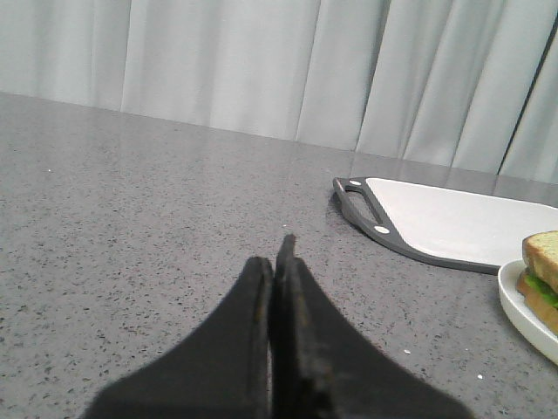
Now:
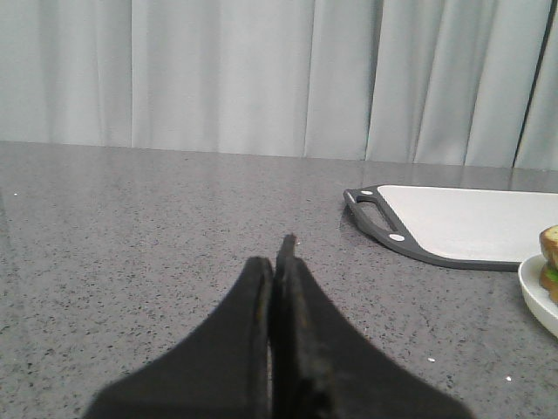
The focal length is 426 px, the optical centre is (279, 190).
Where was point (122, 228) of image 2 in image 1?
[106, 191]
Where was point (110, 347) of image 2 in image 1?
[86, 310]
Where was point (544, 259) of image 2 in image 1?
[524, 265]
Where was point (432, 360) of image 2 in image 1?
[407, 352]
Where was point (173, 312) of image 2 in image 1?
[154, 281]
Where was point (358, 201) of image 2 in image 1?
[346, 190]
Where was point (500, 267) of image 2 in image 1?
[480, 269]
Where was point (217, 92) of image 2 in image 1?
[214, 65]
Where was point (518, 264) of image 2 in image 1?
[497, 267]
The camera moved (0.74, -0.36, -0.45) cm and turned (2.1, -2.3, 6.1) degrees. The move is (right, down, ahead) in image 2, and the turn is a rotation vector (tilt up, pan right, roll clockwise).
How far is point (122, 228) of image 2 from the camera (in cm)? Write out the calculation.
Same point in image 1: (106, 191)
Lens distortion: small
Without the rotation = (106, 191) rotated by (-2.1, 2.3, -6.1) degrees = (127, 224)
Disparity in x = 127 - 122 = 5 px, too small to triangulate
Estimated depth ≈ 43.7 cm
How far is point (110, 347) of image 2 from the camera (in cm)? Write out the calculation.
Same point in image 1: (86, 310)
Lens distortion: small
Without the rotation = (86, 310) rotated by (-2.1, 2.3, -6.1) degrees = (119, 344)
Disparity in x = 119 - 110 = 9 px, too small to triangulate
Estimated depth ≈ 26.4 cm
